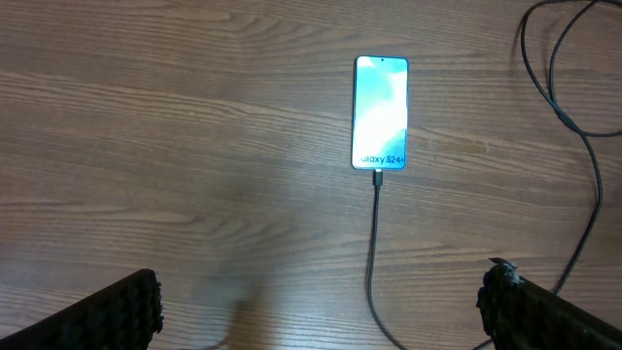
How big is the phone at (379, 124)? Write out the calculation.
Physical size ~ 15.6 cm
Edge pixels: (378, 168), (382, 56)
Size in the image = sqrt((382 - 378)**2 + (168 - 56)**2) = 112 px
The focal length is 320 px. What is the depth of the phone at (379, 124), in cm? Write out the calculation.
Depth = focal length * physical size / size in the image = 320 * 15.6 / 112 = 44.6 cm
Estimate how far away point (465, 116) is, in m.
0.457
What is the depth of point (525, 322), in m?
0.077
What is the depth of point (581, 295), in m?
0.469
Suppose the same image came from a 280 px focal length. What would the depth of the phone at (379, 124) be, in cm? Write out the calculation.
Depth = focal length * physical size / size in the image = 280 * 15.6 / 112 = 39.0 cm
